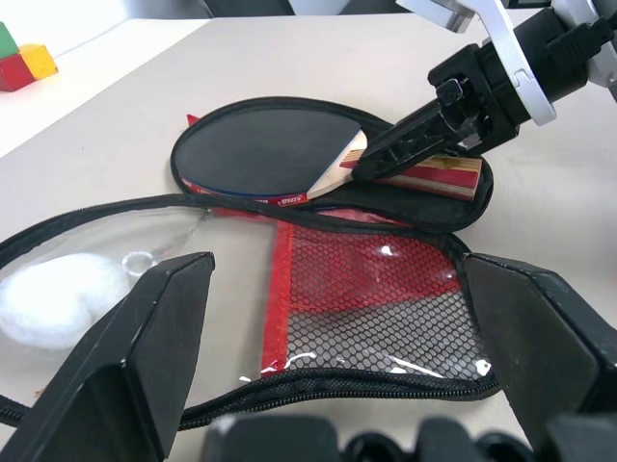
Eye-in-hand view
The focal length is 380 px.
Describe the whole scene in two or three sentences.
On a pale tabletop, a black robotic gripper is holding the handle of a table tennis paddle that lies over an open zippered case. The case has a black edge and a clear cover, with red trim and mesh inside, and something white and fluffy-looking shows at the left. A few colored blocks sit in the upper left corner, and dark gripper fingers frame the view in the foreground.
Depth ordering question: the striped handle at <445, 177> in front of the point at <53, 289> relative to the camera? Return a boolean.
False
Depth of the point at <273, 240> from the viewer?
25.8 cm.
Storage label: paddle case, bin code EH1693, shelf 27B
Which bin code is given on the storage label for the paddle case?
The bin code is EH1693.
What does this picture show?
A robotic gripper is grasping a table tennis paddle above an open zippered case on a light-colored table.
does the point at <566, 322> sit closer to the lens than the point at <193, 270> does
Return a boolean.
True
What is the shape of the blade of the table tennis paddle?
Rounded, like an oval
